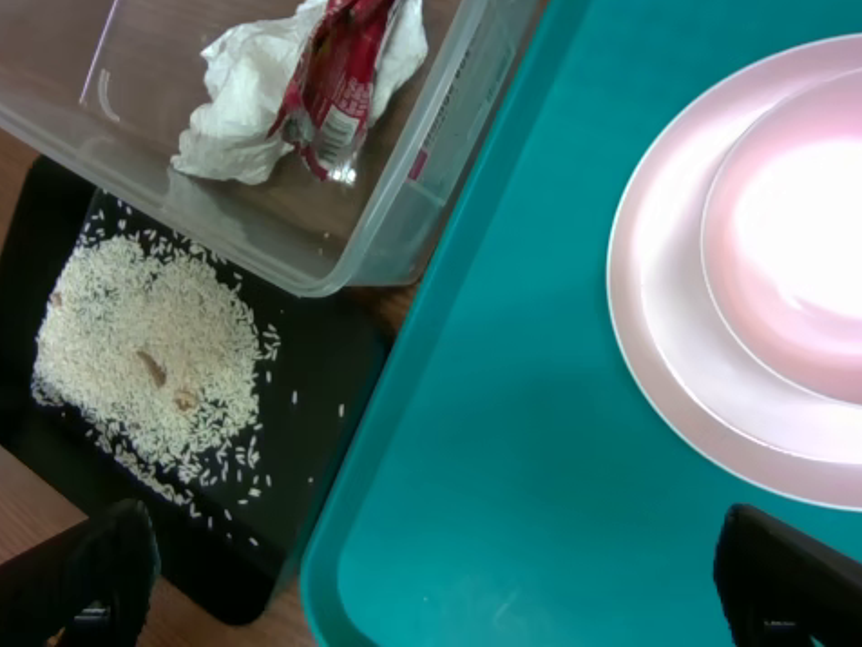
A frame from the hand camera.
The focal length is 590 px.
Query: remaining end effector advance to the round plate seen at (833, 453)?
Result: 123 millimeters
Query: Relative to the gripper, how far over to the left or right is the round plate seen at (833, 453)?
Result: 163 millimeters right
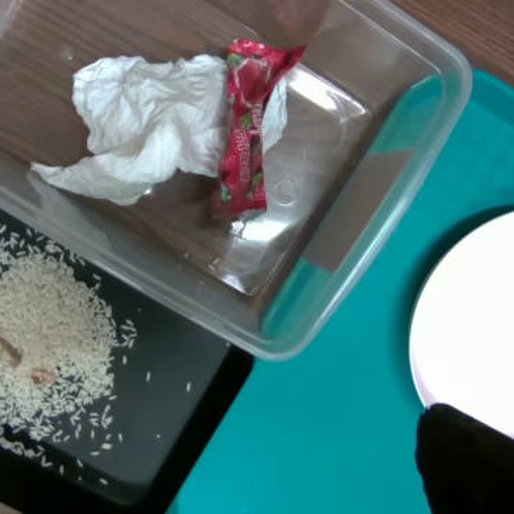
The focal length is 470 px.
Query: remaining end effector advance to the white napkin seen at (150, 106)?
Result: 222 millimeters
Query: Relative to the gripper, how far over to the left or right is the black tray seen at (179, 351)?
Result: 15 millimeters left
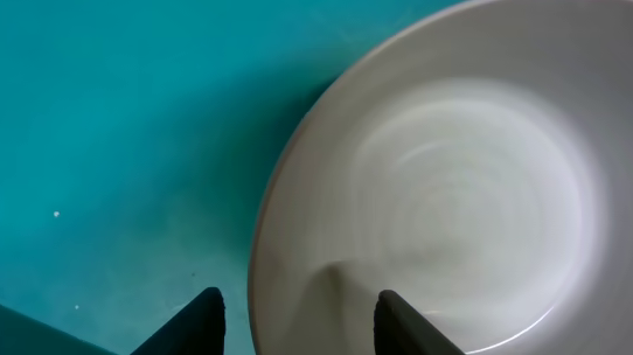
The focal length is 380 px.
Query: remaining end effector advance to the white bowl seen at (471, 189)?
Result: 34 millimeters
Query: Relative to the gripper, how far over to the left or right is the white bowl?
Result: 54 millimeters right
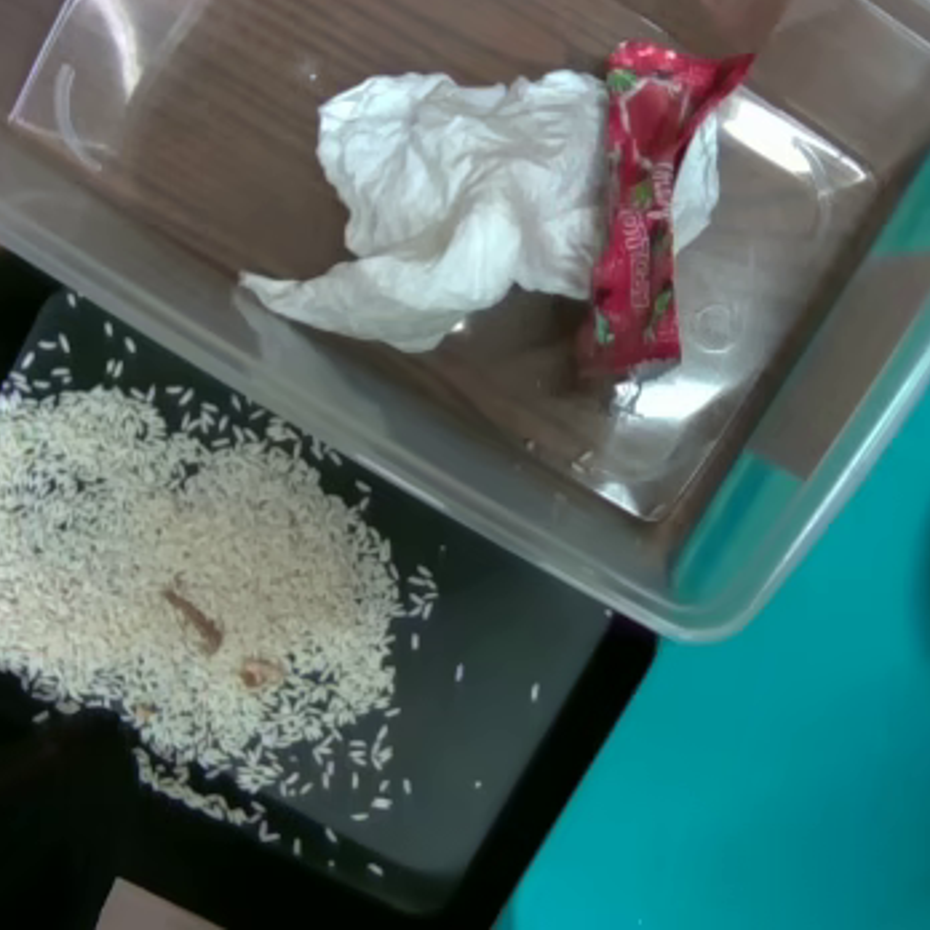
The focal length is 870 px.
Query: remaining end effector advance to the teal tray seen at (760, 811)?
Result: 182 millimeters
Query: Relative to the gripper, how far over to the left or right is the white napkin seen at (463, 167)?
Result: 29 millimeters left
